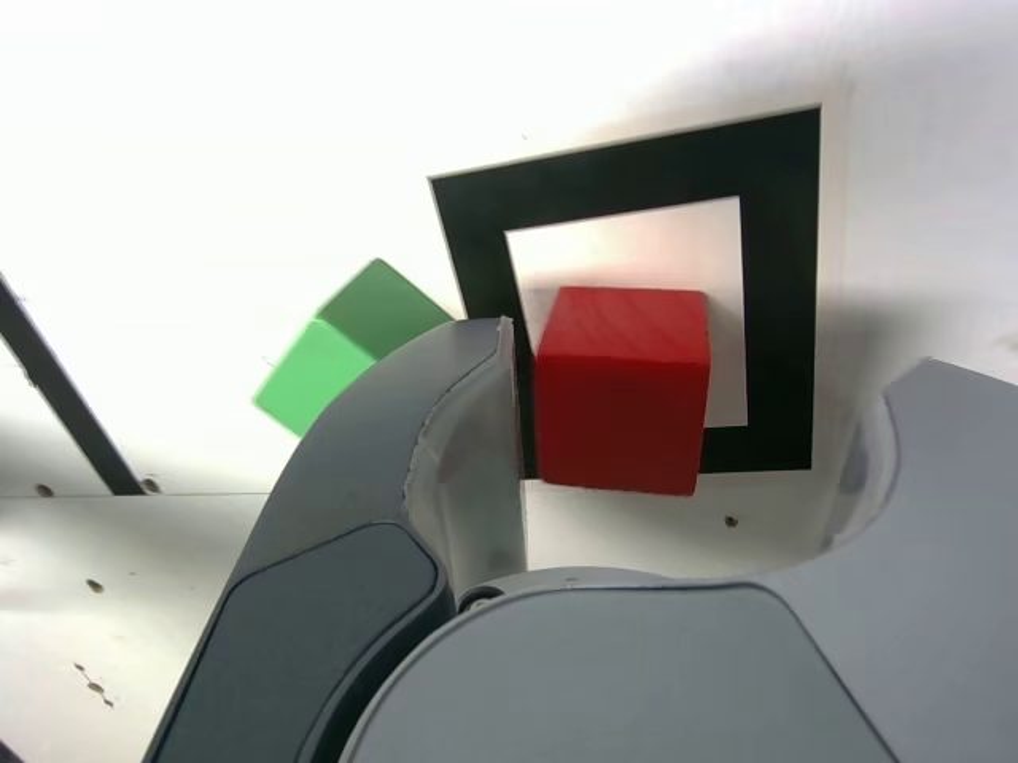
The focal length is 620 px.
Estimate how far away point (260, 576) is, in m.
0.071
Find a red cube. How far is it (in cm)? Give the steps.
Location: (621, 390)
Opposite edges: (535, 386), (707, 393)
Span in the image = √((707 − 535)² + (393 − 386)²) = 172 px
Physical span ≈ 3.9 cm
Depth = focal length × physical span ÷ span in the image = 620 × 3.9 ÷ 172 = 14.1 cm
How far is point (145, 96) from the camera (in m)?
0.174
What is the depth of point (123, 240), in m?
0.202
